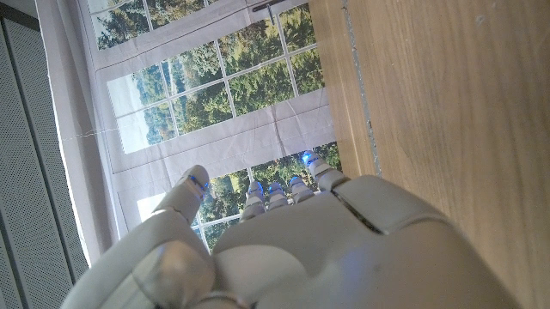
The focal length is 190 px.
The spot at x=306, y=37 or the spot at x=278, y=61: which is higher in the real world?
The spot at x=278, y=61 is higher.
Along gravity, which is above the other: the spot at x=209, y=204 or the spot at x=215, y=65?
The spot at x=209, y=204 is higher.
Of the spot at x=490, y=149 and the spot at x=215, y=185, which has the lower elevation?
It's the spot at x=490, y=149.
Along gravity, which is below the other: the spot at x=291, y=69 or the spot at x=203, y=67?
The spot at x=291, y=69 is lower.
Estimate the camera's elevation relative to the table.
It's 119 mm up.
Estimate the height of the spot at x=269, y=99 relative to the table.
It's 165 mm up.
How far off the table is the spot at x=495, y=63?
It's 0 mm up.
